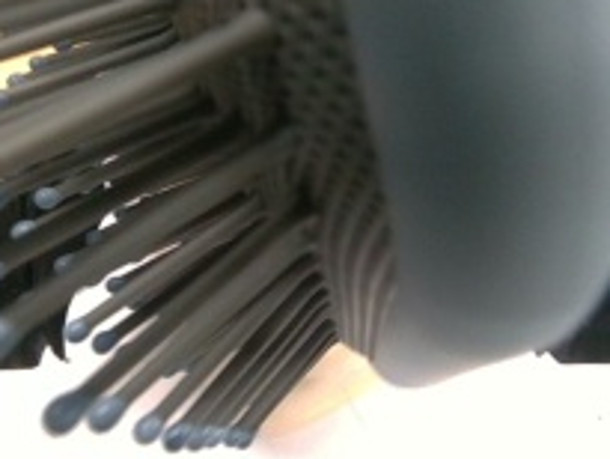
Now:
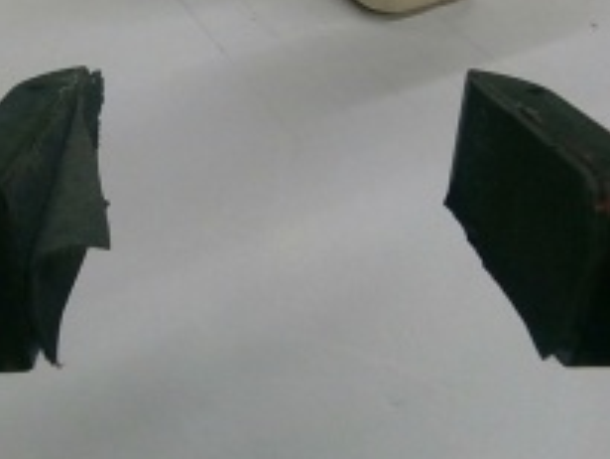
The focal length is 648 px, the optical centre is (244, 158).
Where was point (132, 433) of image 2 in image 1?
out of view
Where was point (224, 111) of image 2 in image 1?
out of view
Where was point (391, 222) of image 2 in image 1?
out of view
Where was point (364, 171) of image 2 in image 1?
out of view
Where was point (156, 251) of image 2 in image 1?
out of view
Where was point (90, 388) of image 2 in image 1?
out of view
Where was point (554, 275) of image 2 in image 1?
on the gripper
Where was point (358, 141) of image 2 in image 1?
out of view
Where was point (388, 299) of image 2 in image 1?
out of view
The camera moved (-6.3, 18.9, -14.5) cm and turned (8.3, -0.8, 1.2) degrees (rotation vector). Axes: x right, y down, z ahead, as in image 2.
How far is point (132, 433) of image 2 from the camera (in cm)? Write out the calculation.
In image 1: out of view, so can't triangulate
Estimated depth ≈ 18.8 cm
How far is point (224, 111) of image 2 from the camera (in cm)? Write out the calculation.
In image 1: out of view, so can't triangulate
Estimated depth ≈ 28.4 cm
